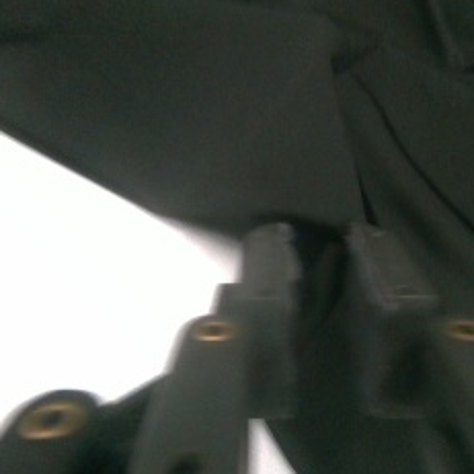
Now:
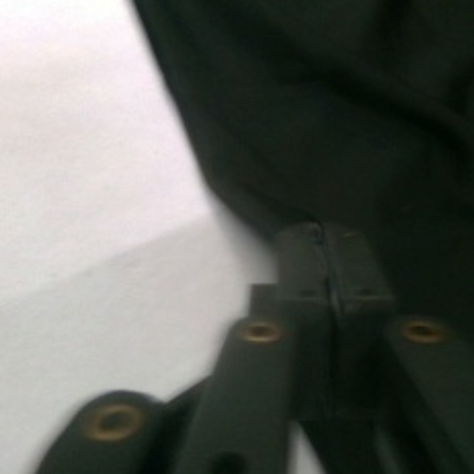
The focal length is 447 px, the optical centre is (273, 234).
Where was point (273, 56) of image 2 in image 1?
out of view
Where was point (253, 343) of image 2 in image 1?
on the gripper
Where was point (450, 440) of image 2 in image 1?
on the gripper
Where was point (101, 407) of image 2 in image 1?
on the gripper
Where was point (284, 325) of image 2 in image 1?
on the gripper
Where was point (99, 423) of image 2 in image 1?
on the gripper
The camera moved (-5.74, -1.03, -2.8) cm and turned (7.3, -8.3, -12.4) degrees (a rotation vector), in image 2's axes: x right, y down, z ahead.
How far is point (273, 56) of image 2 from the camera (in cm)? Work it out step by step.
Same point in image 1: out of view, so can't triangulate
Estimated depth ≈ 15.9 cm
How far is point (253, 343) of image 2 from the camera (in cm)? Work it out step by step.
Same point in image 1: it moves with the camera, so can't triangulate
Estimated depth ≈ 6.9 cm
